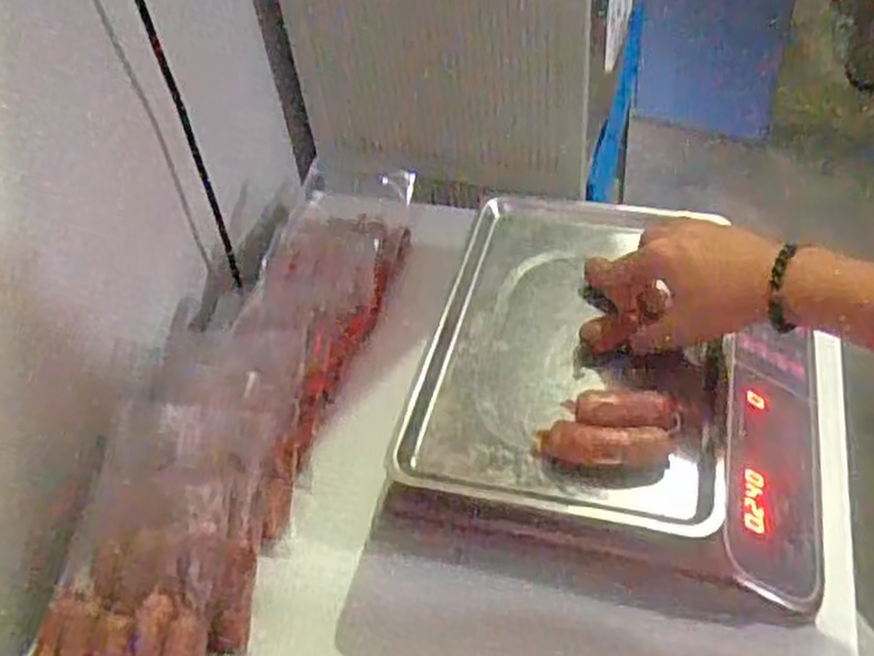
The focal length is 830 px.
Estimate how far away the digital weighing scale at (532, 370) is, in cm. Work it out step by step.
Endpoints: (404, 406), (821, 514)
Real size ≈ 36.1 cm
Apparent size = sqrt((821 - 404)^2 + (514 - 406)^2) = 431 px
Depth = focal length * real size / apparent size = 830 * 36.1 / 431 = 69.5 cm
